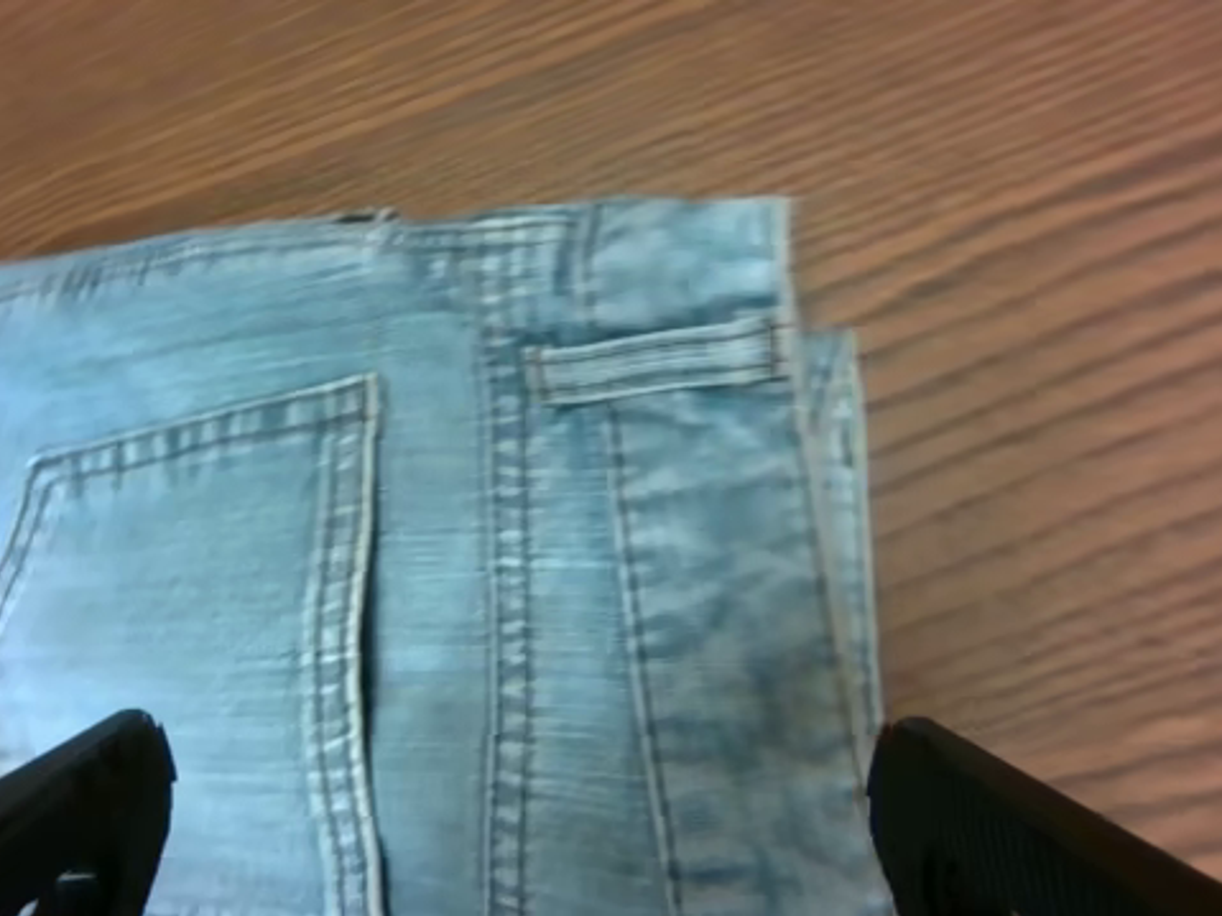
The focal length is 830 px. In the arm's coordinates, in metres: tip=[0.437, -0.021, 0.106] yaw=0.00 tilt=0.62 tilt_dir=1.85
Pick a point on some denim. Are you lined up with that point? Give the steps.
Denim: at (376, 488)
Going straight down, the gripper lands at: (591, 688)
Offset right in the picture ~ -0.051 m
Offset up in the picture ~ 0.044 m
Picture right, in the arm's axes = (cos(yaw), sin(yaw)) = (cos(0.00), sin(0.00)) = (1.000, 0.000)
Picture up, in the arm's axes = (-sin(yaw), cos(yaw)) = (0.000, 1.000)
Move = offset right * picture right + offset up * picture up = -0.051 * (1.000, 0.000) + 0.044 * (0.000, 1.000) = (-0.051, 0.044) m
Target = tip + move = (0.437, -0.021) + (-0.051, 0.044) = (0.386, 0.023) m
Length of the move = sqrt((-0.051)**2 + 0.044**2) = 0.067 m
Lined up (within 0.02 m)? 0.067 >= 0.02, so no
